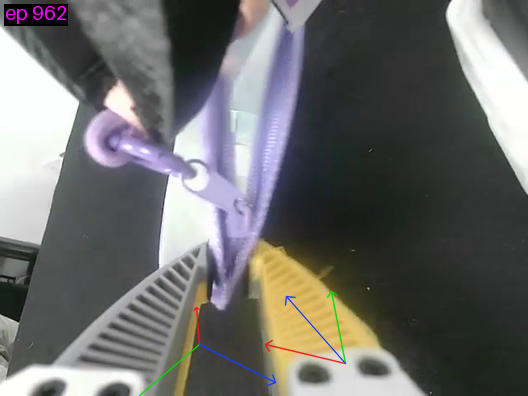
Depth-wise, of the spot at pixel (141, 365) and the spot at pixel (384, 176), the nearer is the spot at pixel (141, 365).
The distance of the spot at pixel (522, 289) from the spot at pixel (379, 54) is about 13.9 centimetres.
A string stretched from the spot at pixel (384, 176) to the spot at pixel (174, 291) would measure 13.5 centimetres.
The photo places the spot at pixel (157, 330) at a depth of 9.0 centimetres.
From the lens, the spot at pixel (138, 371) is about 7.8 centimetres away.
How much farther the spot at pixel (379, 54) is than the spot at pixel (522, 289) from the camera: 6.2 centimetres.
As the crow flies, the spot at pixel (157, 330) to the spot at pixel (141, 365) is 1.1 centimetres.
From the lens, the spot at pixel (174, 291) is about 10.5 centimetres away.
